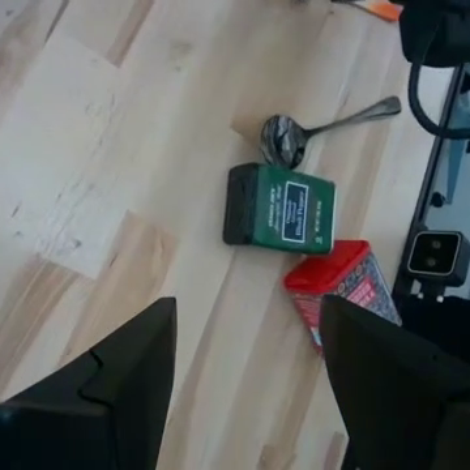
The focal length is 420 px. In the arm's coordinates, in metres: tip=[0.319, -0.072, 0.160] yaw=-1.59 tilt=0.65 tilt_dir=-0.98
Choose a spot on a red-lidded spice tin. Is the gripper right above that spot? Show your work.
Red-lidded spice tin: at (344, 274)
Where the gripper would land: (79, 272)
Gap right in the image ≈ 0.180 m
Gap up in the image ≈ -0.007 m
Image right, in the arm's axes = (cos(yaw), sin(yaw)) = (cos(-1.59), sin(-1.59)) = (-0.019, -1.000)
Image up, in the arm's axes = (-sin(yaw), cos(yaw)) = (1.000, -0.019)
Move = gap right * image right + gap up * image up = 0.180 * (-0.019, -1.000) + (-0.007) * (1.000, -0.019) = (-0.010, -0.180) m
Target = tip + move = (0.319, -0.072) + (-0.010, -0.180) = (0.309, -0.252) m
Length of the move = sqrt((-0.010)^2 + (-0.180)^2) = 0.180 m
Lined up (within 0.02 m)? 0.180 >= 0.02, so no
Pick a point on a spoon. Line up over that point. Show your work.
Spoon: at (285, 137)
Where the gripper would land: (79, 272)
Gap right in the image ≈ 0.149 m
Gap up in the image ≈ 0.097 m
Image right, in the arm's axes = (cos(yaw), sin(yaw)) = (cos(-1.59), sin(-1.59)) = (-0.019, -1.000)
Image up, in the arm's axes = (-sin(yaw), cos(yaw)) = (1.000, -0.019)
Move = gap right * image right + gap up * image up = 0.149 * (-0.019, -1.000) + 0.097 * (1.000, -0.019) = (0.094, -0.151) m
Target = tip + move = (0.319, -0.072) + (0.094, -0.151) = (0.413, -0.223) m
Length of the move = sqrt(0.094^2 + (-0.151)^2) = 0.178 m
Lined up before the move (within 0.02 m)? 0.178 >= 0.02, so no
